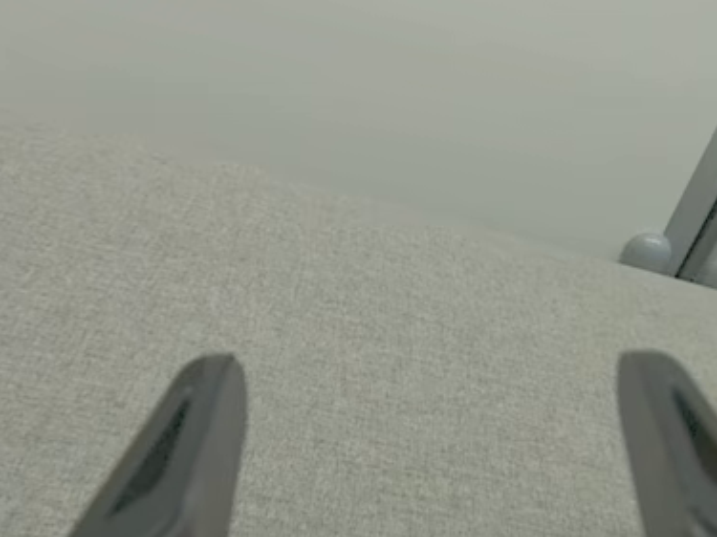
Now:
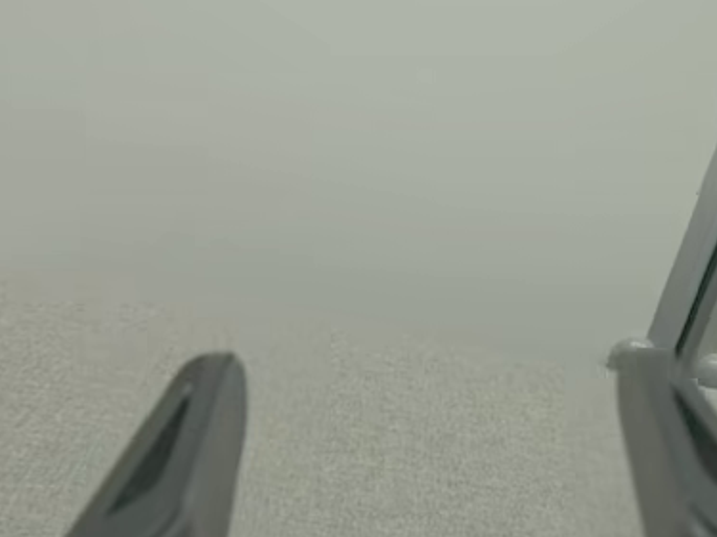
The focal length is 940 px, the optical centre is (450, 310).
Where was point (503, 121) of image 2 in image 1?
out of view
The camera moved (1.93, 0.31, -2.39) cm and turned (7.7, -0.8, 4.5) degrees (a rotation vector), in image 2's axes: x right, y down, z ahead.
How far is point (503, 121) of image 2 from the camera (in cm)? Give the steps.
Same point in image 1: out of view, so can't triangulate
Depth by eye ≈ 74.0 cm
